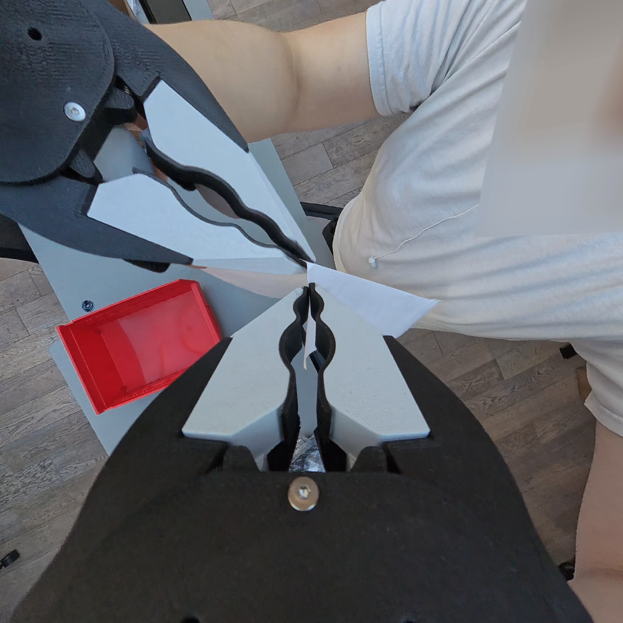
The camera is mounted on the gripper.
In the actual world, the spot at pixel (392, 0) is how far from the spot at pixel (25, 344)?
=> 2.11 m
In the actual world, the spot at pixel (188, 42) is how far from the spot at pixel (366, 67)?
=> 0.18 m
In the actual world, the spot at pixel (90, 243) is how far from the spot at pixel (30, 518)?
=> 2.37 m
How far away from the viewer does the spot at pixel (358, 88) sit?
=> 0.29 m
Is the camera closer to the spot at pixel (366, 67) than to the spot at pixel (90, 243)? (Y/N)
=> N
